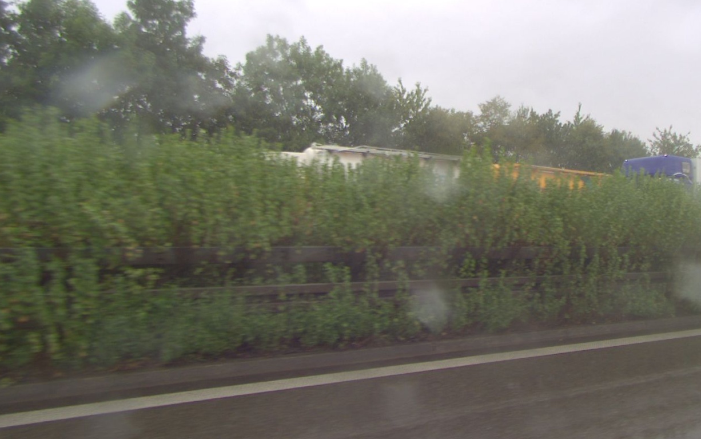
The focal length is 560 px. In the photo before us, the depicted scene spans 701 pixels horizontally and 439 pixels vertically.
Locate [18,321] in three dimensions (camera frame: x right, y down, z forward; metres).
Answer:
(-2.99, 0.89, 5.43)

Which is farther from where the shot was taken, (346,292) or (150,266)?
(346,292)

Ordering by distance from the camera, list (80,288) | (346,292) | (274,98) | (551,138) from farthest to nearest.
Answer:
(551,138) > (274,98) > (346,292) > (80,288)

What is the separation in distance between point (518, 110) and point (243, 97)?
20.2 metres

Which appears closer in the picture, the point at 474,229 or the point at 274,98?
the point at 474,229

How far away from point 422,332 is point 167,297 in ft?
10.2

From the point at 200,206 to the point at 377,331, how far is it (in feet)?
8.20

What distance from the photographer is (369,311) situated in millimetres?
6818

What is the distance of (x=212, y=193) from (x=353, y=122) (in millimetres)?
27611

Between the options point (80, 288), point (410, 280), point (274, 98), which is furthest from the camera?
point (274, 98)

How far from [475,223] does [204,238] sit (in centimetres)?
353

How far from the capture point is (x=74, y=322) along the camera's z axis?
217 inches

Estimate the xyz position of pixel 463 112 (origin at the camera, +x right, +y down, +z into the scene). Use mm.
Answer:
(7567, -6881, 37078)

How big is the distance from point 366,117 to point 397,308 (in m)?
23.7

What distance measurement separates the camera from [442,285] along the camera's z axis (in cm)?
743

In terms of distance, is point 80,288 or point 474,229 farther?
point 474,229

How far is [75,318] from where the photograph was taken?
18.1 ft

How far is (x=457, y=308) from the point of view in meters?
7.27

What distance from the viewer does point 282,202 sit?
6.80 m

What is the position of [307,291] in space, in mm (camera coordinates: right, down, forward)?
(-488, 809, 6700)

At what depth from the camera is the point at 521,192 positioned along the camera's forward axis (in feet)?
26.6

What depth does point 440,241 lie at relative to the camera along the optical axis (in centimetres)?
739

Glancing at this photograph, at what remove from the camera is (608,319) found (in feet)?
27.5
